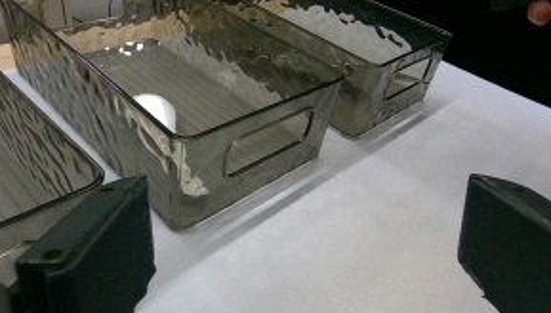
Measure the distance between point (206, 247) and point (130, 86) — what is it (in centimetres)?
20.2

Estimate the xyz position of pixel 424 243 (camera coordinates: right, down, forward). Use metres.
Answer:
(0.107, 0.062, 0.295)

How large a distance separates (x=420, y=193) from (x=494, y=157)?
11.7 cm

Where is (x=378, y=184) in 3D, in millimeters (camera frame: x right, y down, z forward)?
(85, 23, 341)

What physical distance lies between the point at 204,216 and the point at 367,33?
13.09 inches

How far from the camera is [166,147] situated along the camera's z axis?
229 mm

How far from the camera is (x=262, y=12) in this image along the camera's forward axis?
0.401m

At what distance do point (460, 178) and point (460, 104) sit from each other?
148mm

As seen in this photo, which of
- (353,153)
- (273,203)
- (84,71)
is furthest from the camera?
(353,153)

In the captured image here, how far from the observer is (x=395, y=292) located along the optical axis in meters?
0.256

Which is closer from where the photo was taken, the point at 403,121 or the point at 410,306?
the point at 410,306

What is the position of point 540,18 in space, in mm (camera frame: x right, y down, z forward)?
(174, -91, 272)

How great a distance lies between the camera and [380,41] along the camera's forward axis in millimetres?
490

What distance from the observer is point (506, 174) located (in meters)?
0.382

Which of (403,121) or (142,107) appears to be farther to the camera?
(403,121)

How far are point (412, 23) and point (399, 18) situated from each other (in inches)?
0.67

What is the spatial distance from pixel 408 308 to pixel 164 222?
163mm

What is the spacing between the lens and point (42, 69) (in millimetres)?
328

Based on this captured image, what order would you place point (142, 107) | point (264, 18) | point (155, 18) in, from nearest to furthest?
point (142, 107)
point (264, 18)
point (155, 18)

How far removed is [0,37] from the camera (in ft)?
4.718

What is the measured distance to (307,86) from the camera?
0.339 meters

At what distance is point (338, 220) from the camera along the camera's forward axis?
0.982ft
